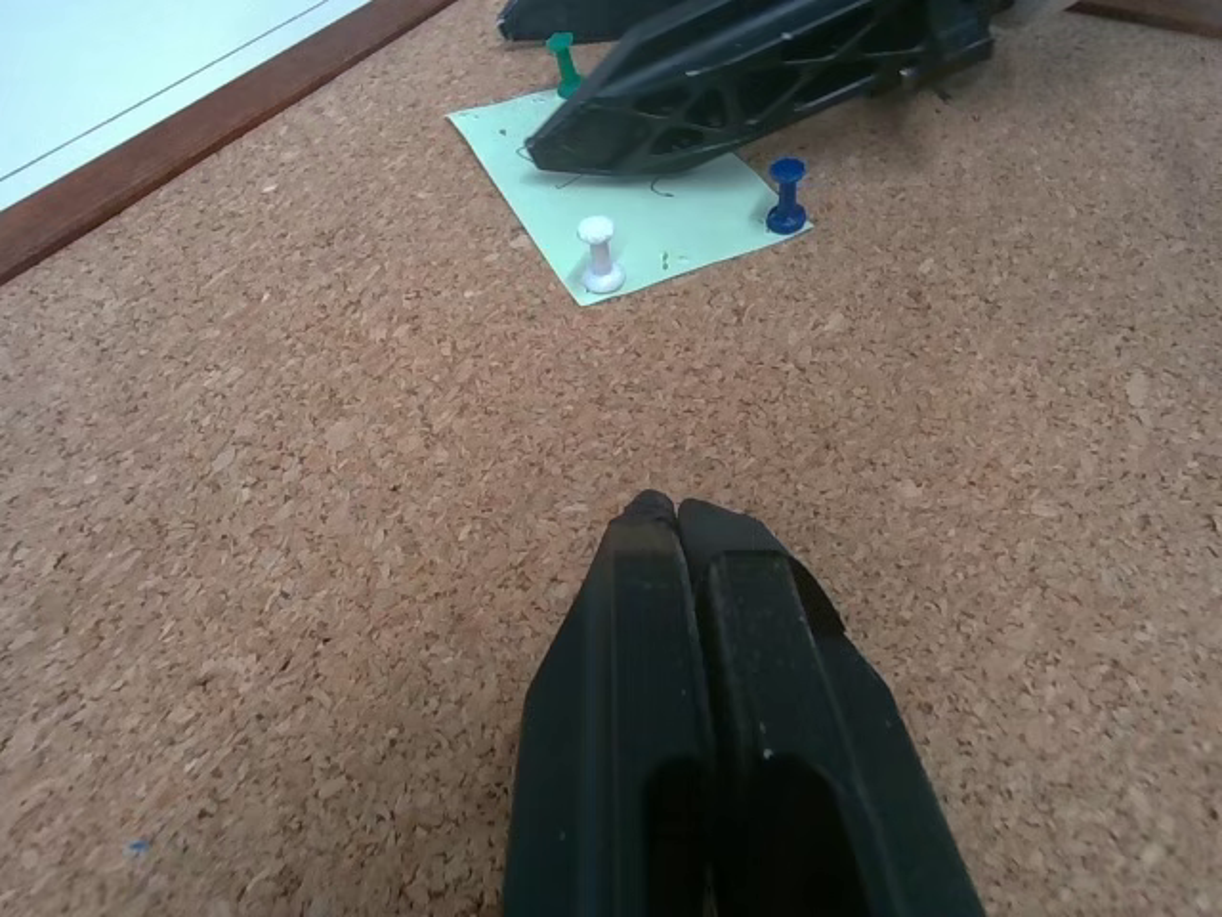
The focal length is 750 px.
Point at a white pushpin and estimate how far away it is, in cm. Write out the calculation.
Pixel: (604, 276)
Opposite edges: (598, 216), (605, 294)
Size in the image = sqrt((605 - 598)^2 + (294 - 216)^2) = 78 px
True size ≈ 1.4 cm
Depth = focal length * true size / size in the image = 750 * 1.4 / 78 = 13.5 cm
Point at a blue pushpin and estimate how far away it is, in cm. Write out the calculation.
Pixel: (787, 218)
Opposite edges: (785, 159), (785, 234)
Size in the image = 234 - 159 = 75 px
True size ≈ 1.4 cm
Depth = focal length * true size / size in the image = 750 * 1.4 / 75 = 14.0 cm
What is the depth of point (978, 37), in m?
0.141
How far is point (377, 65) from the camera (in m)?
0.191
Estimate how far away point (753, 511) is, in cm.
10.9
